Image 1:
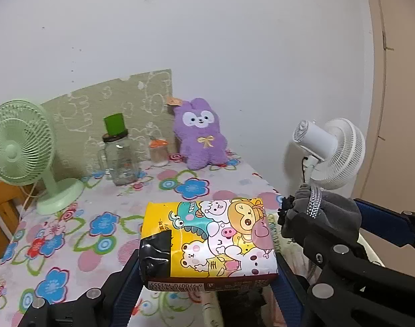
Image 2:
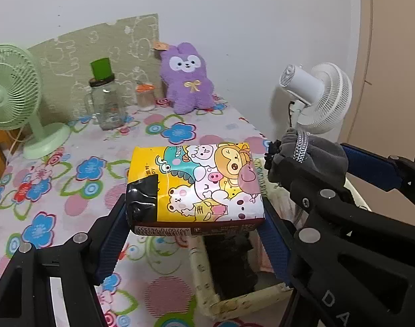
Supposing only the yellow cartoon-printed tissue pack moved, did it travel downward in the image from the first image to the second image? no
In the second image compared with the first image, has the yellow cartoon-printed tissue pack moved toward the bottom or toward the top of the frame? toward the top
